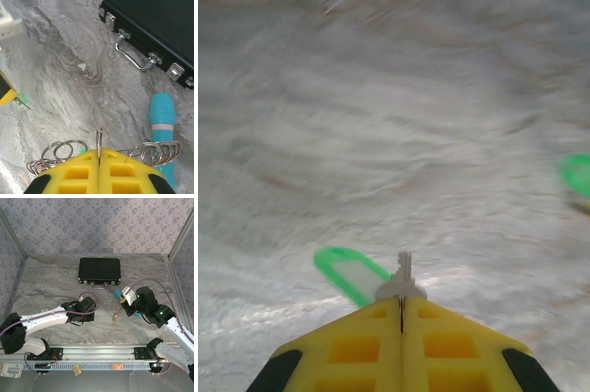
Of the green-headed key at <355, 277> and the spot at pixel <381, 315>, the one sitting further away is the green-headed key at <355, 277>.
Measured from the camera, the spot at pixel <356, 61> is 15.2 cm away.
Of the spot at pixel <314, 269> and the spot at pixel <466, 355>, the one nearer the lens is the spot at pixel <466, 355>.
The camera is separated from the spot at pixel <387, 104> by 15.8 cm.
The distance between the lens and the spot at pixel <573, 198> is 19.7 cm.
